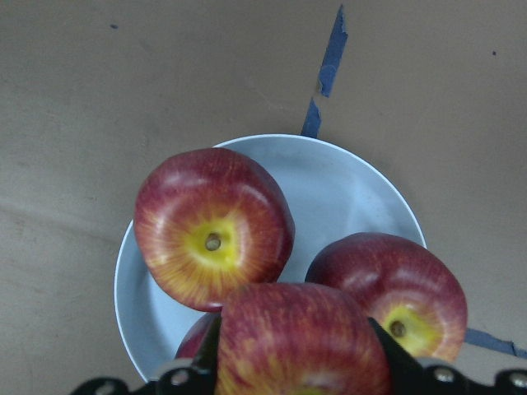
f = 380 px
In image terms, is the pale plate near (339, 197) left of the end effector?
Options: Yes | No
No

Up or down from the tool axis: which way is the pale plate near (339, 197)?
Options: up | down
up

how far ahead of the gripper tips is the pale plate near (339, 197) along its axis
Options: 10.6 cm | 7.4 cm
7.4 cm

